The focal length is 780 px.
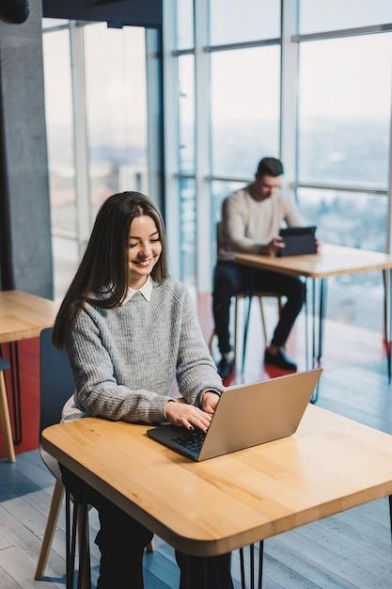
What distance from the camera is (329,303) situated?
20.2 feet

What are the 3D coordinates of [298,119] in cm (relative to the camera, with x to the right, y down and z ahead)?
(80, -137, 616)

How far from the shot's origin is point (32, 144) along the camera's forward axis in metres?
5.82

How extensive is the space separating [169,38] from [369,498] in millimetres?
6159

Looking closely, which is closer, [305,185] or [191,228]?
[305,185]

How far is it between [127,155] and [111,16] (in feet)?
4.94

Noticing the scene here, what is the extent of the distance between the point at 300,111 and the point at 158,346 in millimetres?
4326

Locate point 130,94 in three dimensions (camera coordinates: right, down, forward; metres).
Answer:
(-0.60, -1.82, 7.16)

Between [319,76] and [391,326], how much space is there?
1937 mm

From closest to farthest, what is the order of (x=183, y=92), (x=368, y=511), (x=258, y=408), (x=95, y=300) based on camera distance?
(x=258, y=408), (x=95, y=300), (x=368, y=511), (x=183, y=92)

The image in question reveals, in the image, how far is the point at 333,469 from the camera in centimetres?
171

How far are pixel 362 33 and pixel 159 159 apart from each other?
2.55 metres

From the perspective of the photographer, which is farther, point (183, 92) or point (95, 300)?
point (183, 92)

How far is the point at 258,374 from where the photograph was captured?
15.8ft

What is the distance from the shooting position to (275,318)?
247 inches

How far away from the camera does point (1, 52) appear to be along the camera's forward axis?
5.51 metres

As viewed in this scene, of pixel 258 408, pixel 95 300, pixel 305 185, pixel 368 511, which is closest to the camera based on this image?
pixel 258 408

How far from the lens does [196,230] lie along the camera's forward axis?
7289 millimetres

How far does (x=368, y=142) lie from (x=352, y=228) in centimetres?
63

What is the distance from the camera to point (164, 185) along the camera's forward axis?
291 inches

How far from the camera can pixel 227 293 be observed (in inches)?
193

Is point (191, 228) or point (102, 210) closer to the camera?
point (102, 210)

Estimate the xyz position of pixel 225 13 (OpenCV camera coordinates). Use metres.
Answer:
(0.24, -2.35, 6.57)
